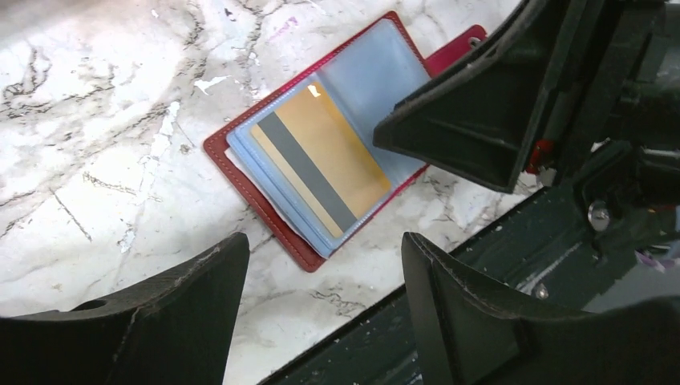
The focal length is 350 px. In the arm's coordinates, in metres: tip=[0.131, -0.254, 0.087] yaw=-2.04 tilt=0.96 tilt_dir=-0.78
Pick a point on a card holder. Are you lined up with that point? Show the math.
Card holder: pixel (326, 176)
Where the gripper would land if lowered straight down: (284, 229)
Gap right in the image ≈ 0.026 m
Gap up in the image ≈ 0.033 m
Image right, in the arm's axes = (cos(yaw), sin(yaw)) = (cos(-2.04), sin(-2.04)) = (-0.452, -0.892)
Image up, in the arm's axes = (-sin(yaw), cos(yaw)) = (0.892, -0.452)
Move = gap right × image right + gap up × image up = 0.026 × (-0.452, -0.892) + 0.033 × (0.892, -0.452) = (0.018, -0.038) m
New position = tip + move = (0.131, -0.254) + (0.018, -0.038) = (0.149, -0.292) m
Length of the move = √(0.018² + (-0.038)²) = 0.042 m
Lined up (within 0.02 m)? 0.042 ≥ 0.02, so no
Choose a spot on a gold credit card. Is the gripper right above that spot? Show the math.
Gold credit card: pixel (308, 139)
Where the gripper would land if lowered straight down: (284, 229)
Gap right in the image ≈ 0.013 m
Gap up in the image ≈ 0.056 m
Image right, in the arm's axes = (cos(yaw), sin(yaw)) = (cos(-2.04), sin(-2.04)) = (-0.452, -0.892)
Image up, in the arm's axes = (-sin(yaw), cos(yaw)) = (0.892, -0.452)
Move = gap right × image right + gap up × image up = 0.013 × (-0.452, -0.892) + 0.056 × (0.892, -0.452) = (0.044, -0.037) m
New position = tip + move = (0.131, -0.254) + (0.044, -0.037) = (0.175, -0.291) m
Length of the move = √(0.044² + (-0.037)²) = 0.057 m
Lined up (within 0.02 m)? 0.057 ≥ 0.02, so no
